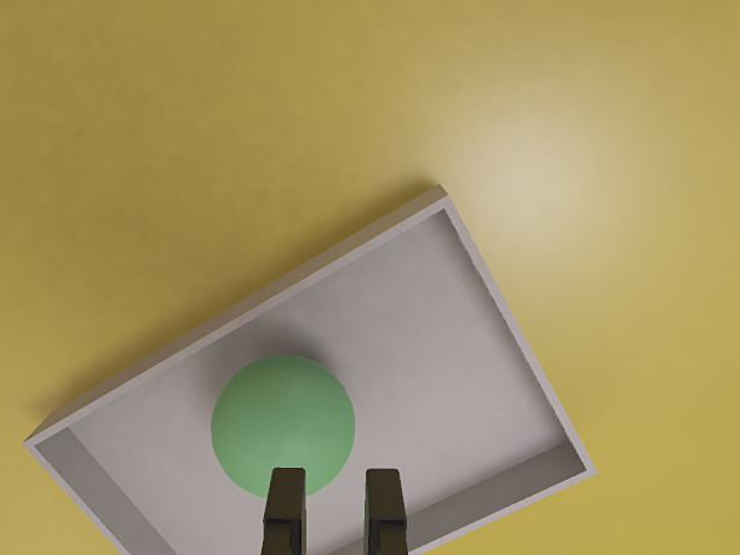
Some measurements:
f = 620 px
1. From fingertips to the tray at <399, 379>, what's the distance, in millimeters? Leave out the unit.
105
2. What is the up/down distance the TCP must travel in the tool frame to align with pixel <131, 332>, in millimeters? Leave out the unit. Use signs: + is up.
+4
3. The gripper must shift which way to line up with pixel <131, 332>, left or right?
left
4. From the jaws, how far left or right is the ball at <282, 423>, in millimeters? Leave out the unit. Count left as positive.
+17
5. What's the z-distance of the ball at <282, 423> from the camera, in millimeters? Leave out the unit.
191
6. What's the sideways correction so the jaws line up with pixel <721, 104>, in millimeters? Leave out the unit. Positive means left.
-126
